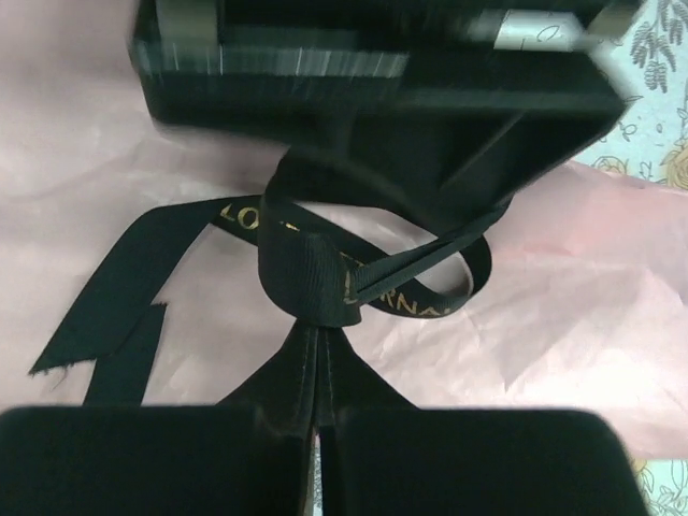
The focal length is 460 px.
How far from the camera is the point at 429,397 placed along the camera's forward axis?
0.197 m

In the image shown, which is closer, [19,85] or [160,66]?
[160,66]

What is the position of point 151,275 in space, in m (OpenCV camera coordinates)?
(-0.079, 0.007, 0.185)

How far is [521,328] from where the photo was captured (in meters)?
0.207

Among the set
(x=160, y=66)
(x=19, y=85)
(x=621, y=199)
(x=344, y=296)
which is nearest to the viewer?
(x=160, y=66)

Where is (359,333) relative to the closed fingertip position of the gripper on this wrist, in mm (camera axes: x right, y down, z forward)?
(14, 11, 44)

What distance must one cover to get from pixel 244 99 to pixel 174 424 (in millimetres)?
72

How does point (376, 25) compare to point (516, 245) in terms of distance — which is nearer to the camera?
point (376, 25)

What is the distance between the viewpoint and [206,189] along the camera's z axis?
19.2cm

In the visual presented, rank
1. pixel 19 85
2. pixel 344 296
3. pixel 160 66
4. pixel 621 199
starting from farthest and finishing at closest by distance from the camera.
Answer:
pixel 621 199 > pixel 19 85 > pixel 344 296 > pixel 160 66

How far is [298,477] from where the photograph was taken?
0.166 feet

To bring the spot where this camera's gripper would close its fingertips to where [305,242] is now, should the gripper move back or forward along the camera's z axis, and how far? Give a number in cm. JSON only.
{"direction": "back", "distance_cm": 3.0}

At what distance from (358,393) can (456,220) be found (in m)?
0.095

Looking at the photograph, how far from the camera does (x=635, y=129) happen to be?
0.230m

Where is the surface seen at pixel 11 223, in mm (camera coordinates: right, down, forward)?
(-137, -14, 183)

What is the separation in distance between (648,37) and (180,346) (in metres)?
0.262

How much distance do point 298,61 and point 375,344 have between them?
0.132 metres

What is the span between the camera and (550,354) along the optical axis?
8.15 inches

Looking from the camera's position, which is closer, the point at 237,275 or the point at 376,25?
the point at 376,25

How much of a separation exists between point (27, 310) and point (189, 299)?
6.5 cm

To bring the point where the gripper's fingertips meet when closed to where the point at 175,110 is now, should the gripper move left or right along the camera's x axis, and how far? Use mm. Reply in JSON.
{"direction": "left", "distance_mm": 25}

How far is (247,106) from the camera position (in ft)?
0.303

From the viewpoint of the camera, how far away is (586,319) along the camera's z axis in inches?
8.28

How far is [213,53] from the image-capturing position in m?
0.082

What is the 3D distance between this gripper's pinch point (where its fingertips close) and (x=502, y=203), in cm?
7.2

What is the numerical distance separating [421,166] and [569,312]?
11.9cm

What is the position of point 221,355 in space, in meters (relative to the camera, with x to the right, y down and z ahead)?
(-0.052, 0.042, 0.195)
